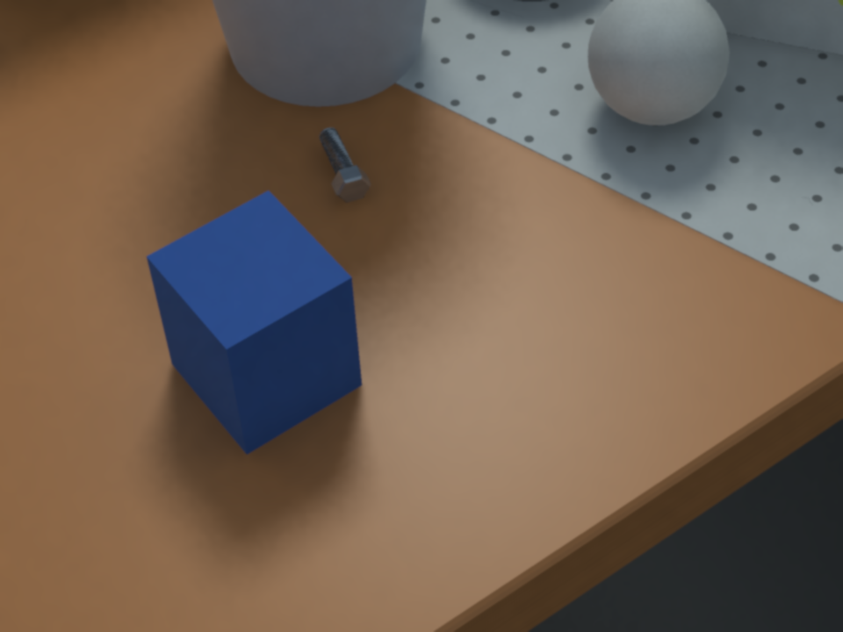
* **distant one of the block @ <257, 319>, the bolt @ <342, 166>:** the bolt
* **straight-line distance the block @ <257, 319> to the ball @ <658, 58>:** 14.7 centimetres
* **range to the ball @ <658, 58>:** 48.4 centimetres
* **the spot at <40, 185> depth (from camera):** 50.8 centimetres
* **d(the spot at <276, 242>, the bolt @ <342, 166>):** 7.4 centimetres
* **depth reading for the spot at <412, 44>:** 52.5 centimetres
